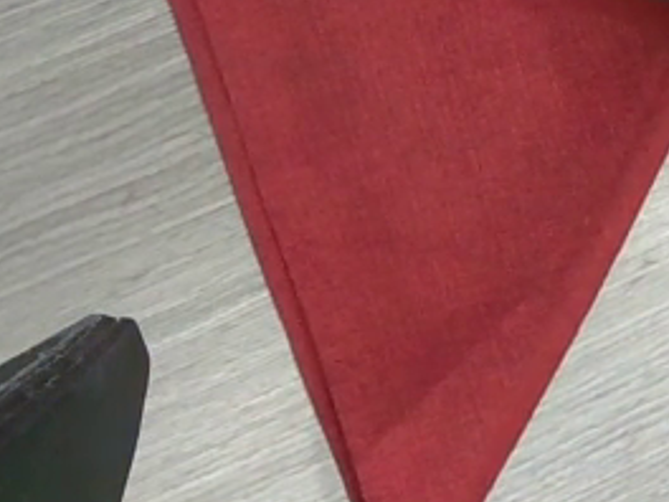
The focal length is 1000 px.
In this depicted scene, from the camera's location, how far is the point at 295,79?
1.149 feet

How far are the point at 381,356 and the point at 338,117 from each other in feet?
0.281

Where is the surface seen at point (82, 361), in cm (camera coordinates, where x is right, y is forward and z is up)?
(-3.1, 12.8, -1.4)

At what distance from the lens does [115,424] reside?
0.465 feet

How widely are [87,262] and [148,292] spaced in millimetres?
23

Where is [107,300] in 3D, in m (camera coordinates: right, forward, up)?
(-0.077, 0.355, -0.017)

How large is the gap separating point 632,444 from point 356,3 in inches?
7.69

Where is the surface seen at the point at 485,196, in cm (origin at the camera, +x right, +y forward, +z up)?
(5.5, 35.8, 2.0)

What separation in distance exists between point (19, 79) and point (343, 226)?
0.394 ft

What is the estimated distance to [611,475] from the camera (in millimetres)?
375

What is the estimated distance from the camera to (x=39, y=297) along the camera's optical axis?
1.160ft

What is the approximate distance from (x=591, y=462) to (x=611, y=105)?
5.34 inches

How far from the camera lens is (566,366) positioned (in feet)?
1.215

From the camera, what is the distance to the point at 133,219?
1.160 feet

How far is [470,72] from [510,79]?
0.050 feet

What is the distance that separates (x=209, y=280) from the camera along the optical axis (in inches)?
14.07

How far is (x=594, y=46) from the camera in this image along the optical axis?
35.5cm

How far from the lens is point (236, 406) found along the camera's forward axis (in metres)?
0.362
